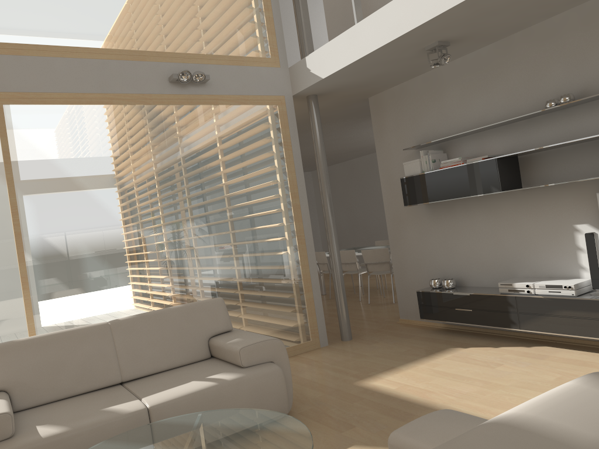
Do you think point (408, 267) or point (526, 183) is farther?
point (408, 267)

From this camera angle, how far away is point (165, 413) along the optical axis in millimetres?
3034

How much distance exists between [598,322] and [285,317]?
278 cm

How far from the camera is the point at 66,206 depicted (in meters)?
4.29

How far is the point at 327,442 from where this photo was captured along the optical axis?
10.3 ft

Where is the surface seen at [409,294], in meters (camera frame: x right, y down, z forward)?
(1.27, 0.81, 6.00)

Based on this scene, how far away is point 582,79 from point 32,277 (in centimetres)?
461

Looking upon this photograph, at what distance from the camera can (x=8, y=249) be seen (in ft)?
13.3

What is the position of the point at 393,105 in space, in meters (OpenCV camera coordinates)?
(1.06, -1.34, 5.83)

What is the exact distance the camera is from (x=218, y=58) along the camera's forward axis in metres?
5.12

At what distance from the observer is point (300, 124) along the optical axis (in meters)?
7.25

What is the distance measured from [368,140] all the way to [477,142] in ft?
16.0

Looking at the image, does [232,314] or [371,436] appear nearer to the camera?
[371,436]

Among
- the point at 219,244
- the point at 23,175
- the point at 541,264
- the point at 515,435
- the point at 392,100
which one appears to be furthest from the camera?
the point at 392,100

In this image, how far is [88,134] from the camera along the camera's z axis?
4427 mm

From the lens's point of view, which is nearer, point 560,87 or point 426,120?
point 560,87

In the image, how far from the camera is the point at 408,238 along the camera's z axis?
5.90 metres

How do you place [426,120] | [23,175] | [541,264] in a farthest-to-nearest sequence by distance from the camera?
[426,120] → [541,264] → [23,175]

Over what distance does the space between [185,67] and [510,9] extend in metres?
2.86

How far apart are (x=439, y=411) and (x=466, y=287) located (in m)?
3.47

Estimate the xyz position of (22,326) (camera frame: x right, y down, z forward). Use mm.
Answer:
(-2179, 803, 4081)

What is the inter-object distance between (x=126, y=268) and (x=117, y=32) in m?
2.10

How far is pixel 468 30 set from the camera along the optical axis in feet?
13.9
